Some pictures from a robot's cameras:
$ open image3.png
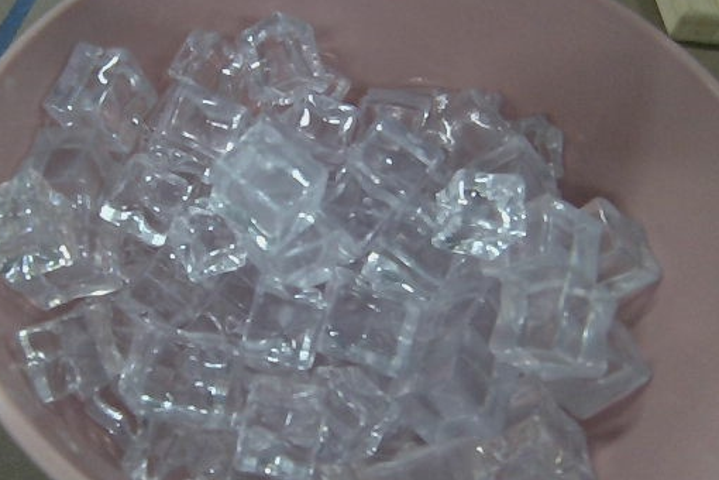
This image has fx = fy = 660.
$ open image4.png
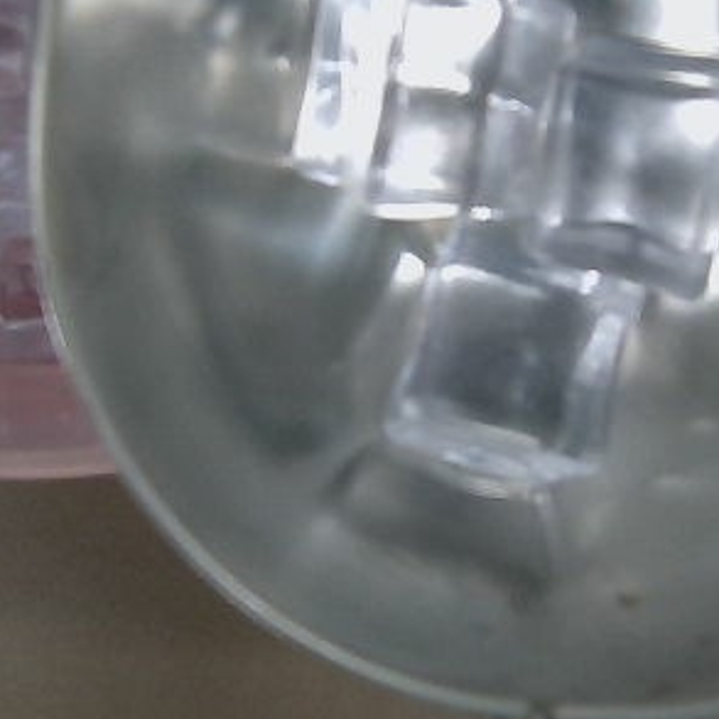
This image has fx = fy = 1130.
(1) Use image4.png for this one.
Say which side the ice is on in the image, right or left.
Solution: Right
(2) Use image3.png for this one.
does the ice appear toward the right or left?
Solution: Right
